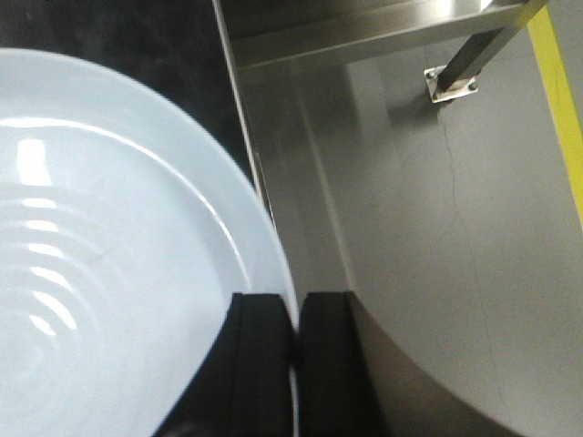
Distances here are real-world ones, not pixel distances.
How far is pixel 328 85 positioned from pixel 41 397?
3.110 ft

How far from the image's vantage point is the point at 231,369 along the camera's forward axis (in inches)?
3.45

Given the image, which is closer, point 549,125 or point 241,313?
point 241,313

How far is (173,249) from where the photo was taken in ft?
0.521

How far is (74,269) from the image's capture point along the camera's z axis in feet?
0.513

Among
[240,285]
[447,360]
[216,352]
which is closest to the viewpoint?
[216,352]

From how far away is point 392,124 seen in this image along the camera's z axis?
1.006 m

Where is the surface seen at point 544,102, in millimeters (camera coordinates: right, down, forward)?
(566, -223, 1014)

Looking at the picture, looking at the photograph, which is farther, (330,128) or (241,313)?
(330,128)

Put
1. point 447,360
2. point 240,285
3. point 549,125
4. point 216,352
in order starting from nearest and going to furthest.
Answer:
1. point 216,352
2. point 240,285
3. point 447,360
4. point 549,125

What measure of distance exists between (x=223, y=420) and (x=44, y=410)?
0.351 ft

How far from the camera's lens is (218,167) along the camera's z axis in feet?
0.493

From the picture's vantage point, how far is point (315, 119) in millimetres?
1006

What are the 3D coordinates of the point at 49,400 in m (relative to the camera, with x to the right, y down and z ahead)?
(-0.079, 0.065, 0.148)

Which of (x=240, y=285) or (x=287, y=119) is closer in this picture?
(x=240, y=285)

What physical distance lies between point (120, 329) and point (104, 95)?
0.081m

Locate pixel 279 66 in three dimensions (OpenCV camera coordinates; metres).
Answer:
(-0.015, -0.175, 0.579)

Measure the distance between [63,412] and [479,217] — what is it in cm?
95.5

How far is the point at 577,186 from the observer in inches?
38.61

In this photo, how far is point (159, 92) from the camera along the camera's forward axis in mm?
183

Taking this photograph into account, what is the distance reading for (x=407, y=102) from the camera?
1.015 metres

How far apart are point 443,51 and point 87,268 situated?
3.417ft
